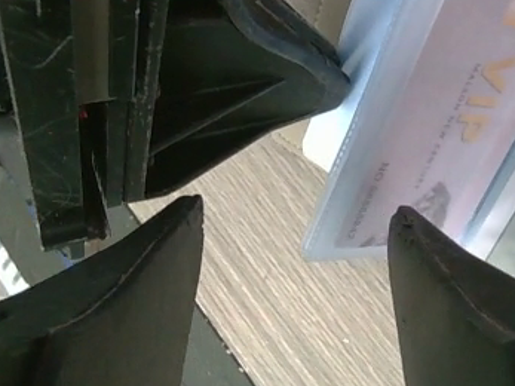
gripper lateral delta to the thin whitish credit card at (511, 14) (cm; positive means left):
-6
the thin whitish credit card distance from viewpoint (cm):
17
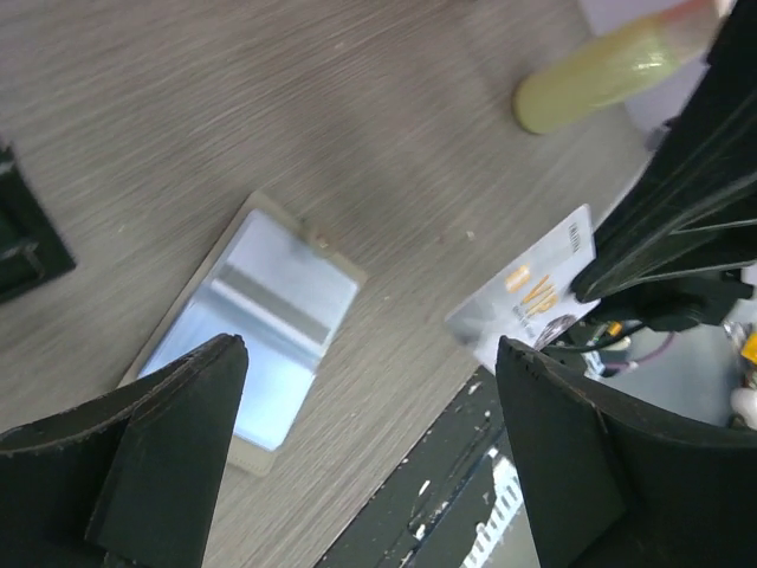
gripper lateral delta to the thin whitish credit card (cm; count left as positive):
-5
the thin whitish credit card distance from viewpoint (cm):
16
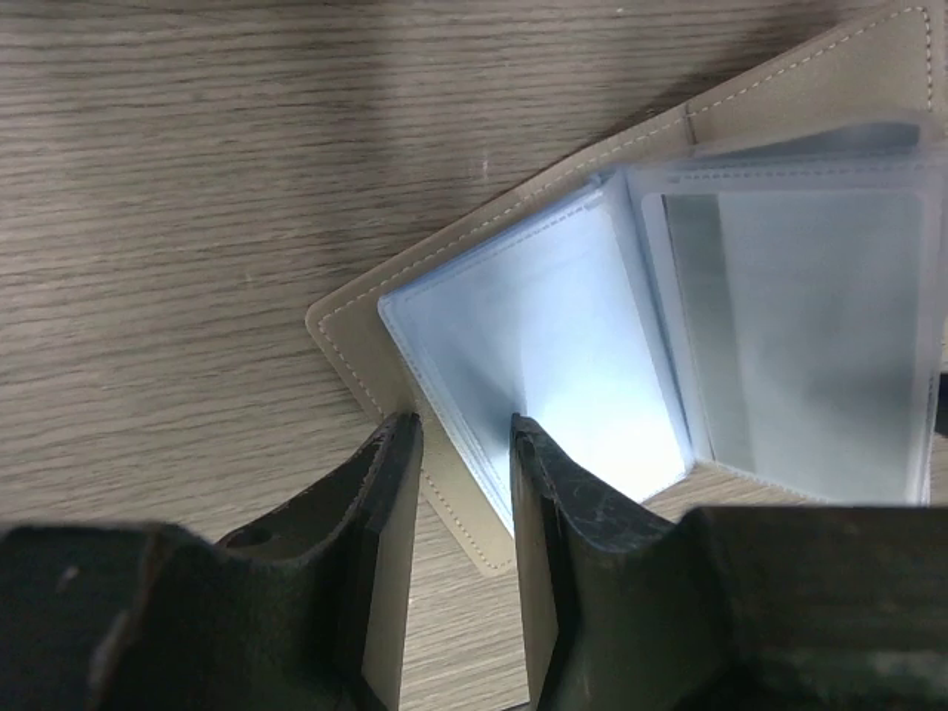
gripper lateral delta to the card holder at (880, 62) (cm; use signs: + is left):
-11
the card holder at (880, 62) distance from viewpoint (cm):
15
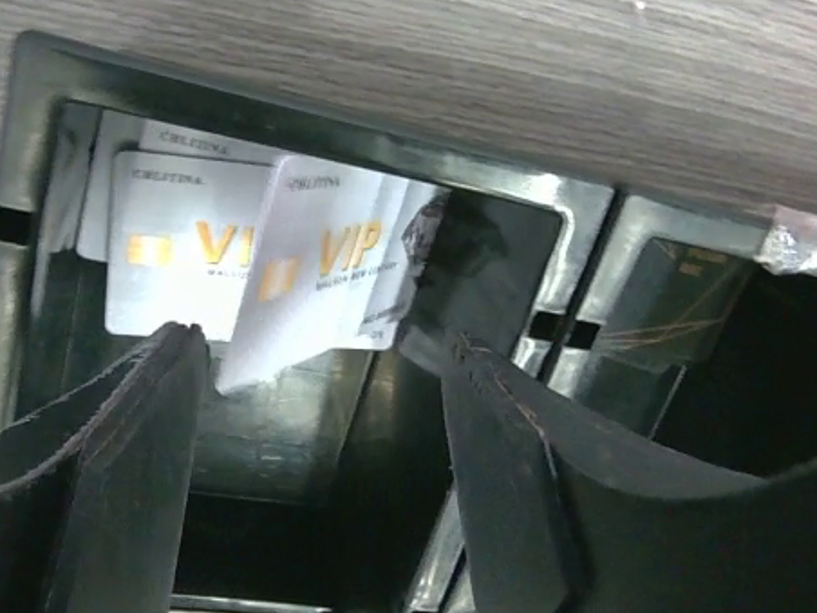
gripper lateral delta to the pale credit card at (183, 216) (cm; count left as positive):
4
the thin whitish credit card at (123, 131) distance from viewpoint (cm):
19
